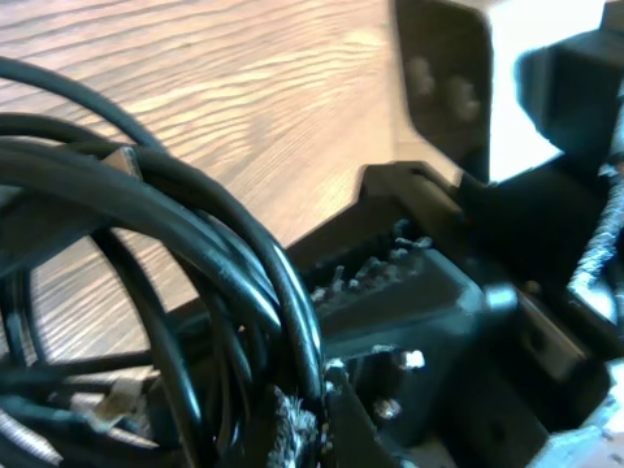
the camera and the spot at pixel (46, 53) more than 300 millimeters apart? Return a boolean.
false
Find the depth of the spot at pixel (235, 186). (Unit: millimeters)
371 millimeters
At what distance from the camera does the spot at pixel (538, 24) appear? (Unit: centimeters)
7.5 centimeters
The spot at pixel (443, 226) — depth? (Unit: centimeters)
12.1 centimeters
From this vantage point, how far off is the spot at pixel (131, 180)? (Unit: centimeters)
7.6 centimeters
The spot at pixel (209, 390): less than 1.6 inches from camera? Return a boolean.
false
